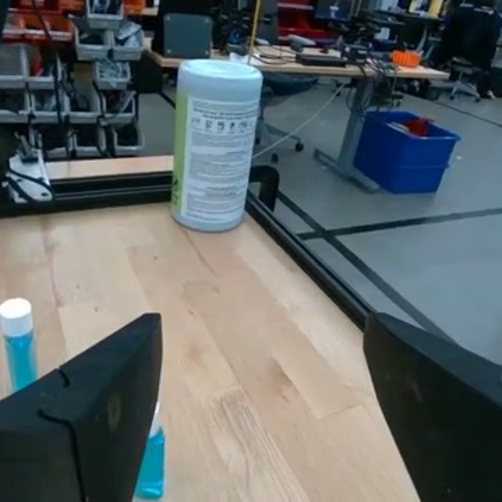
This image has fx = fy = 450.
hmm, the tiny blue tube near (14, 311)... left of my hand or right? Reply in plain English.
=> Hmm, left.
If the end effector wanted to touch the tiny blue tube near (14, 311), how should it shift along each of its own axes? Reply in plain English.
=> It's 163 millimeters left, 101 millimeters down and 197 millimeters forward.
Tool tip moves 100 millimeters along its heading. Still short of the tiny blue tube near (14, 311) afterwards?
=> Yep
